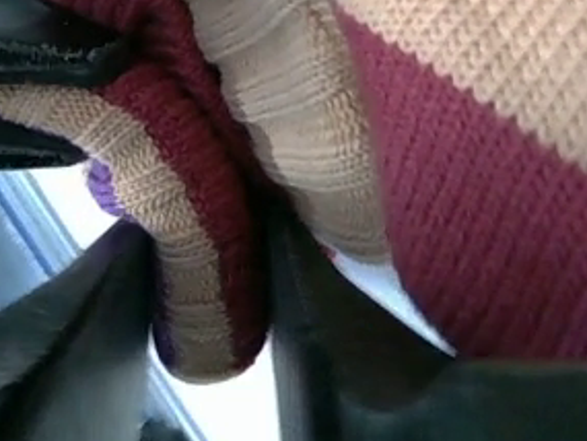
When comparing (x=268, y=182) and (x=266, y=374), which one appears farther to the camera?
(x=266, y=374)

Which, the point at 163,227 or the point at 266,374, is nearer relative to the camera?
the point at 163,227

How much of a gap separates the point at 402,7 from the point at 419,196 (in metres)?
0.02

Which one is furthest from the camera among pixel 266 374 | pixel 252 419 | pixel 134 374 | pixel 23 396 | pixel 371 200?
pixel 252 419

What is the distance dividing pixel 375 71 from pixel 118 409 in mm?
66

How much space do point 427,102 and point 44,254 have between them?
0.34 metres

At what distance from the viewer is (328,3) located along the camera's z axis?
9.6 cm

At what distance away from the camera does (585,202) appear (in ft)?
0.25

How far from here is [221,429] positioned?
0.33 m

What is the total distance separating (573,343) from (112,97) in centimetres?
7.3

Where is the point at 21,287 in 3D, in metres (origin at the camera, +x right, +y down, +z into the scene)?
(-0.188, 0.046, 0.559)

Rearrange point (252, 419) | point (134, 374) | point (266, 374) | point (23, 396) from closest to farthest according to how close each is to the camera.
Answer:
point (23, 396) → point (134, 374) → point (266, 374) → point (252, 419)

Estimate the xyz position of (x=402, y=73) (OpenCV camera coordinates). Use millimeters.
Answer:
(11, -15, 85)

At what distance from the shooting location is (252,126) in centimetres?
12.1

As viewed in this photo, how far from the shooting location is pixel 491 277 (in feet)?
0.28

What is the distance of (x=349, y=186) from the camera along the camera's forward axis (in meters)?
0.11

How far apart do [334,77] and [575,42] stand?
0.119 ft

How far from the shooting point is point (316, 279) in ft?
0.35

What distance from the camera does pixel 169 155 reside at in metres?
0.12

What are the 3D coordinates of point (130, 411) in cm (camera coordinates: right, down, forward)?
(-2.7, 3.1, 13.5)

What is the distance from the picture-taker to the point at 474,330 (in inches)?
3.61

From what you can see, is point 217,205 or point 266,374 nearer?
point 217,205
